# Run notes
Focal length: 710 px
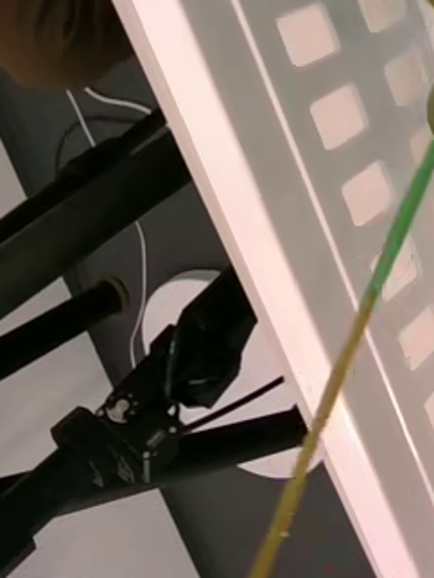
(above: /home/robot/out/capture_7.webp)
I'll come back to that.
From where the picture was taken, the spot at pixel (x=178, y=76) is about 18.5 centimeters away.
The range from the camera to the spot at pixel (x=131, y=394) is 47.3 centimeters.
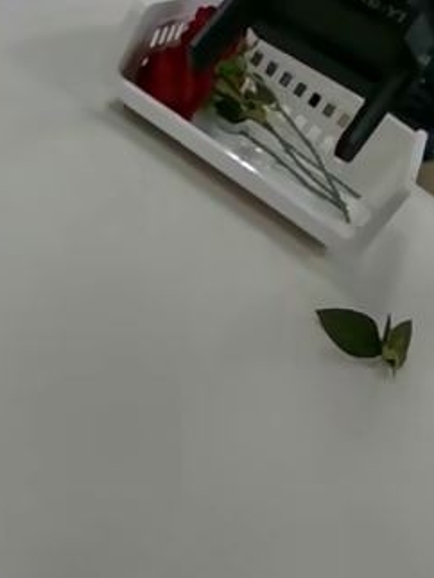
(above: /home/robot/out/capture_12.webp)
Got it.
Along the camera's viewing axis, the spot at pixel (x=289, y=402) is 58.5 centimeters out.
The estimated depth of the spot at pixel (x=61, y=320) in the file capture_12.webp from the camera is 52.5 centimeters.
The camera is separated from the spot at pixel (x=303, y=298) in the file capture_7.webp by 19.7 centimeters.
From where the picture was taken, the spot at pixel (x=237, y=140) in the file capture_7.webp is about 18.5 centimeters away.
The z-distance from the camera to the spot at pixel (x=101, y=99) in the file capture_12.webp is 81.2 centimeters.
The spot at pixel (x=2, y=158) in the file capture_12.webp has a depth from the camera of 63.4 centimeters.
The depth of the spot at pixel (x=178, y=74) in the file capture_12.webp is 81.7 centimeters.
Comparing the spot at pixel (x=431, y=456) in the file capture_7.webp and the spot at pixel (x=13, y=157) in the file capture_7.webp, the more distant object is the spot at pixel (x=13, y=157) in the file capture_7.webp.
